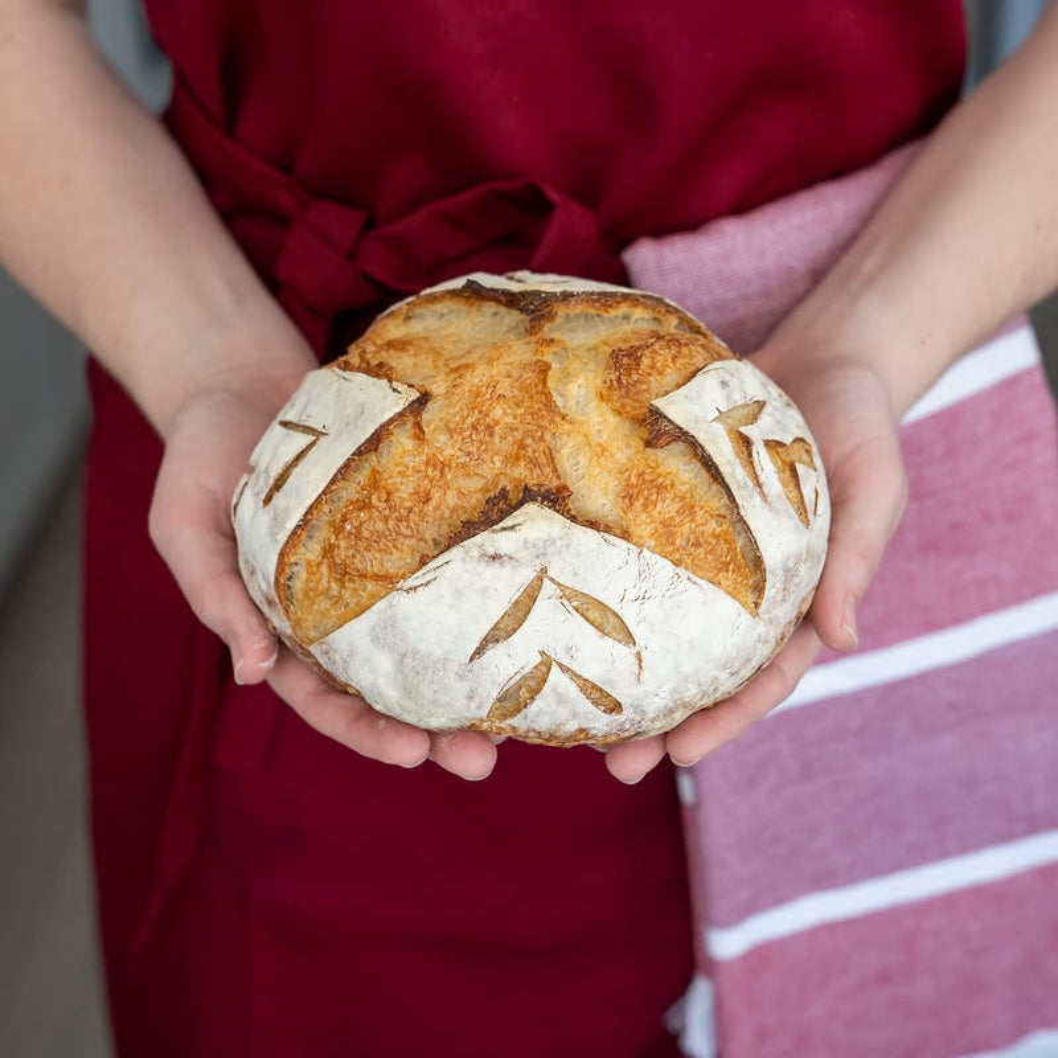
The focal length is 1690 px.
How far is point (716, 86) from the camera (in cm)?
66.7
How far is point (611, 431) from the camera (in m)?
0.587
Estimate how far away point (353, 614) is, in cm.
58.3
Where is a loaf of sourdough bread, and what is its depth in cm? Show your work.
Location: (534, 511)
Opposite edges: (233, 511), (825, 516)
Apparent size = sqrt((825 - 233)^2 + (516 - 511)^2) = 592 px
Real size ≈ 20.5 cm
Depth = focal length * real size / apparent size = 1690 * 20.5 / 592 = 58.5 cm
